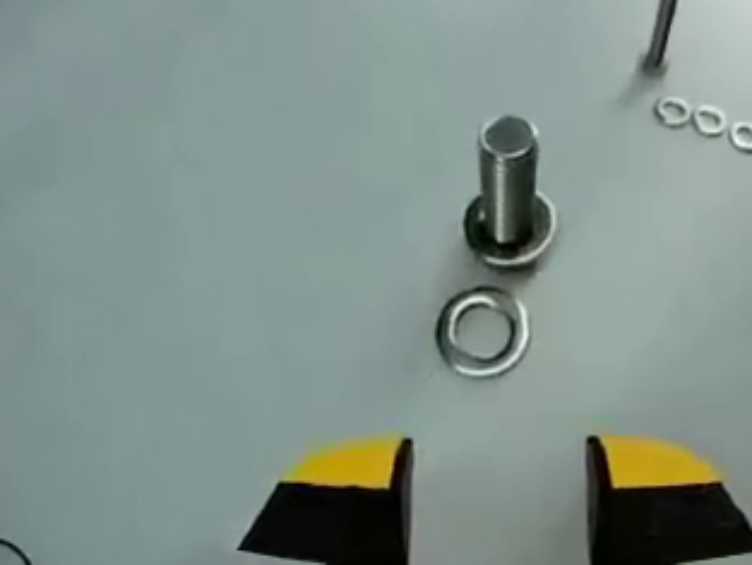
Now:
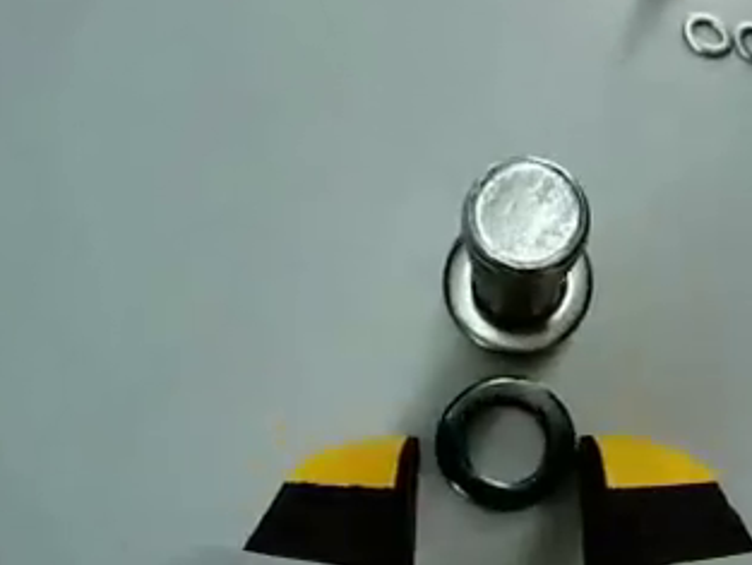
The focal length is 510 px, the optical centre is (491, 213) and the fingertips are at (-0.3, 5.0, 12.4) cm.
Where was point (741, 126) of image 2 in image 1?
[688, 181]
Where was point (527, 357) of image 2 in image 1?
[508, 279]
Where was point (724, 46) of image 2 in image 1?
[685, 121]
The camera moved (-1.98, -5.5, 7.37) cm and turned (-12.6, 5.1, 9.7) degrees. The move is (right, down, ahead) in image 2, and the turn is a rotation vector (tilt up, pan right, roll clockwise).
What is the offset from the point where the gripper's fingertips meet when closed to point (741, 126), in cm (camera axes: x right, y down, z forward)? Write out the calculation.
Match in image 1: (688, 181)
Lens distortion: too large to triangulate
Depth by eye ≈ 15.2 cm
Right of the camera ≈ 8.2 cm
Down from the camera ≈ -2.9 cm
From the fingertips = (right, down, depth) - fingertips = (8.2, -2.9, 15.2) - (-0.3, 5.0, 12.4) = (8.5, -7.9, 2.8) cm
Between the fingers? no
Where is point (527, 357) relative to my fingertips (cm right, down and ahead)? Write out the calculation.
Match in image 1: (508, 279)
Lens distortion: small
With the camera's turn undone = (508, 279) rotated by (12.6, -5.1, -9.7) degrees = (464, 167)
Parallax in y = 167 - 357 = -190 px
Pixels from centre = 167 - 213 = -46 px
Depth = (focal length × move down - pixels from centre × move ahead) / parallax = (510 × (-5.5) - (-46) × 7.37) / (-190) = (-2805 - (-339.02)) / (-190) = -2465.98 / (-190) = 13.0 cm
Right of the camera = (x - centre x) × depth / focal length = (527 - 491) × 13.0 / 510 = 0.9 cm
Down from the camera = (y - centre y) × depth / focal length = (357 - 213) × 13.0 / 510 = 3.7 cm
From the fingertips = (right, down, depth) - fingertips = (0.9, 3.7, 13.0) - (-0.3, 5.0, 12.4) = (1.2, -1.3, 0.6) cm
Between the fingers? maybe
